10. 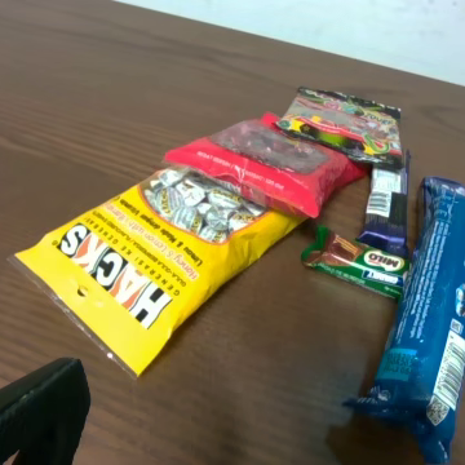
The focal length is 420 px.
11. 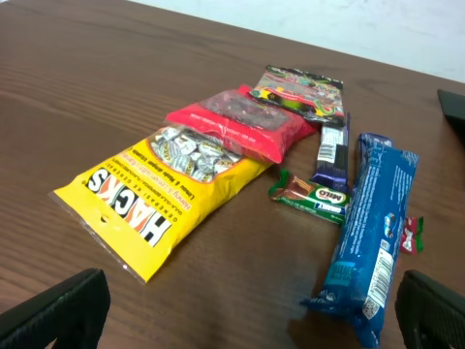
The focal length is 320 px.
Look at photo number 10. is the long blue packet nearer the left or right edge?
Right

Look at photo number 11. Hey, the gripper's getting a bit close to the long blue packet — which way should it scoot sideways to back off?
Left

